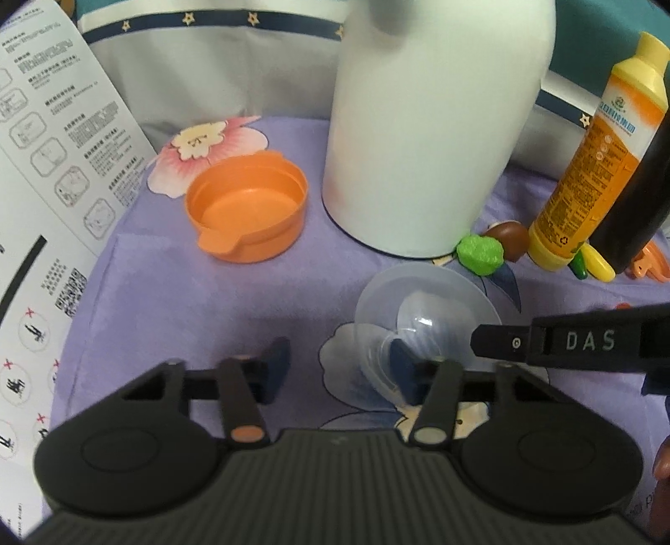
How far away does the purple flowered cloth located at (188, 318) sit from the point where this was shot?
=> The depth is 18.7 cm.
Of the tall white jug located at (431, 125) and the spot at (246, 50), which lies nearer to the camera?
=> The tall white jug located at (431, 125) is the nearer one.
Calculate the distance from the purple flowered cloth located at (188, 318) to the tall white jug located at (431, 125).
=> They're about 19.2 cm apart.
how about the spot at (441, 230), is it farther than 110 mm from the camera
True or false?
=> True.
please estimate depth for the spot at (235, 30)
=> It's 23.6 cm away.
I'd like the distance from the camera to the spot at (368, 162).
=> Looks like 19.3 cm.
